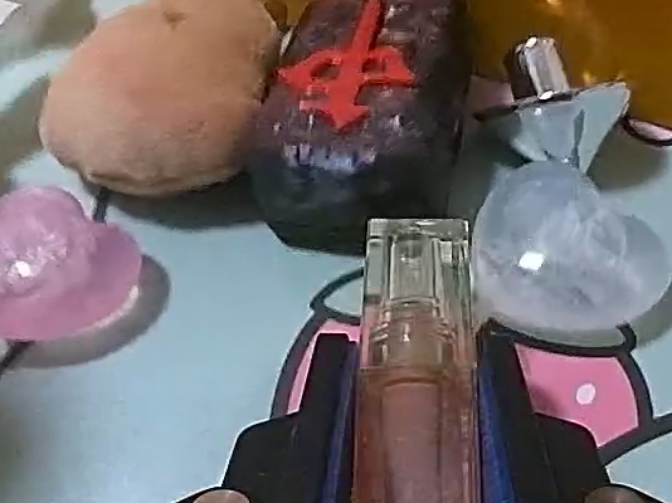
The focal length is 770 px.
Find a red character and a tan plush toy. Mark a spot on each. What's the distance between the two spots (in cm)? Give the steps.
Red character: at (346, 101), depth ≈ 14.3 cm
Tan plush toy: at (157, 102), depth ≈ 14.7 cm
Gap in the image plane ≈ 3.8 cm
Depth gap = 14.7 - 14.3 = 0.4 cm
Distance = √(gap in the image plane² + depth gap²) = √(3.8² + 0.4²) = 3.8 cm
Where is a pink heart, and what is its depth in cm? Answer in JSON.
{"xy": [45, 265], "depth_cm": 14.0}
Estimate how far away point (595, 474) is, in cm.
8.4
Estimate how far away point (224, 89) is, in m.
0.150
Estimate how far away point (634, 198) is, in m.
0.165
